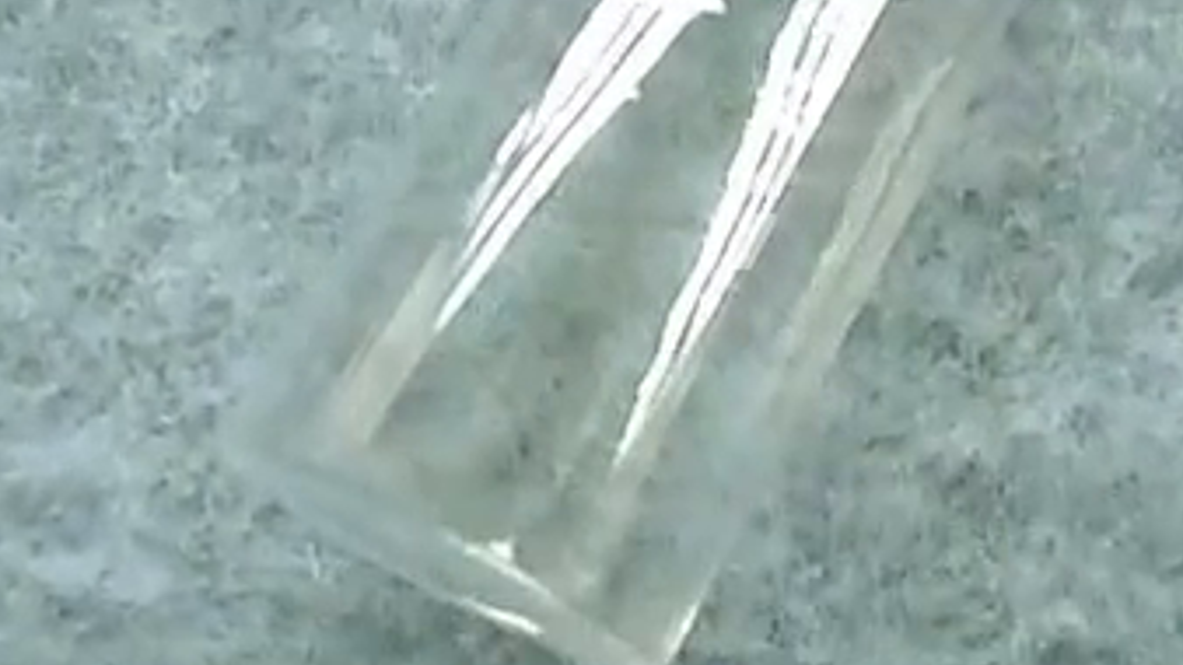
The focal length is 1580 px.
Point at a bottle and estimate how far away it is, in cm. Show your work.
Position in the image: (537, 400)
Endpoints: (482, 15), (889, 247)
Span in pixels = √((889 - 482)² + (247 - 15)²) = 468 px
Real span ≈ 5.1 cm
Depth = focal length · real span / span in pixels = 1580 · 5.1 / 468 = 17.2 cm
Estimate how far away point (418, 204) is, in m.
0.164
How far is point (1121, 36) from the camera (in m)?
0.165
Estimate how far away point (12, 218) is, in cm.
16.7
